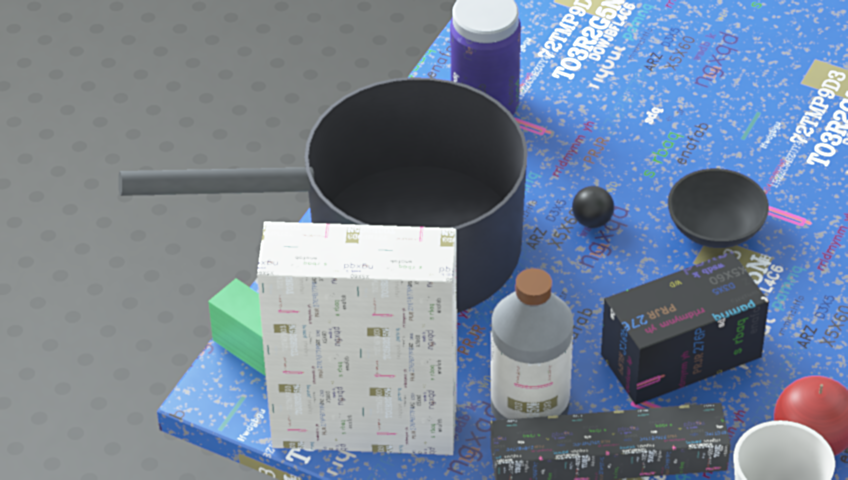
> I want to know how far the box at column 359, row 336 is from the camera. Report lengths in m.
2.09
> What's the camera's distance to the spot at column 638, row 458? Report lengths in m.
2.16
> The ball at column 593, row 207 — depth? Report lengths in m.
2.36
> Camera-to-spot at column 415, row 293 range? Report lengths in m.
2.05
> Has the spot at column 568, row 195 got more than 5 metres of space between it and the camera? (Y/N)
N
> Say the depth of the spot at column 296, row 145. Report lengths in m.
3.32
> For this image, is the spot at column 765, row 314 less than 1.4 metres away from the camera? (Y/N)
N
